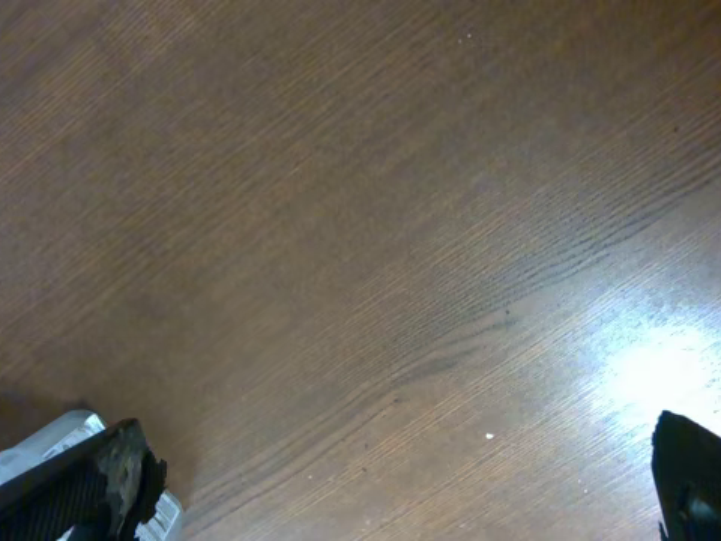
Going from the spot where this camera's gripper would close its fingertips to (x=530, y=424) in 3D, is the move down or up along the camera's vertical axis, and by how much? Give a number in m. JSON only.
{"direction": "down", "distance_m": 0.075}

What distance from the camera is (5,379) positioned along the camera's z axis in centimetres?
34.3

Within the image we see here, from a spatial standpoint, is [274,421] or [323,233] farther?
[274,421]

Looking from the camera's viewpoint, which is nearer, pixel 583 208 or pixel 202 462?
pixel 583 208

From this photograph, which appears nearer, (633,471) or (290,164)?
(290,164)

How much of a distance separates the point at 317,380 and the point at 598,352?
197 millimetres

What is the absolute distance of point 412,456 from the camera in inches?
13.68

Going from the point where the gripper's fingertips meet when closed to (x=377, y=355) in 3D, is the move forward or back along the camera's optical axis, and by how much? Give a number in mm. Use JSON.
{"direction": "forward", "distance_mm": 241}

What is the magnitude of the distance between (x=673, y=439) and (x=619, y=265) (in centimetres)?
27.3

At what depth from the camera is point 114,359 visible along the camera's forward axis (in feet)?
1.115

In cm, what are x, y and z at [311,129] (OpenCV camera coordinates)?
(-3.1, -9.0, 31.4)

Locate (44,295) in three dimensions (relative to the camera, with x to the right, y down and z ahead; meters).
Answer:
(-0.211, 0.017, 0.334)

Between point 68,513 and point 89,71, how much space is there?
1.019ft

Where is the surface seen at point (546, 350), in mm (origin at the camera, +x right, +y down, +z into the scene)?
(130, 56, 334)

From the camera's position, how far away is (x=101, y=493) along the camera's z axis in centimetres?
8.5

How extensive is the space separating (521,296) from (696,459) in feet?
0.852

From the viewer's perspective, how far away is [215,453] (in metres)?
0.349

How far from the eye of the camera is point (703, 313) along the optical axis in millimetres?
328

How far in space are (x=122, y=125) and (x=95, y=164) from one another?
3.1cm

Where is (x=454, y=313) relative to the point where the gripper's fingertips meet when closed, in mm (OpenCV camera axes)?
(60, -5, 236)

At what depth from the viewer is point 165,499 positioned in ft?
1.150

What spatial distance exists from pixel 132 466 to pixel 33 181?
0.298 meters

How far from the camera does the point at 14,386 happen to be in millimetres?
344

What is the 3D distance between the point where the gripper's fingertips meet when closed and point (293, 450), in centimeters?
27.5

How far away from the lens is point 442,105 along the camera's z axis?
0.310 m
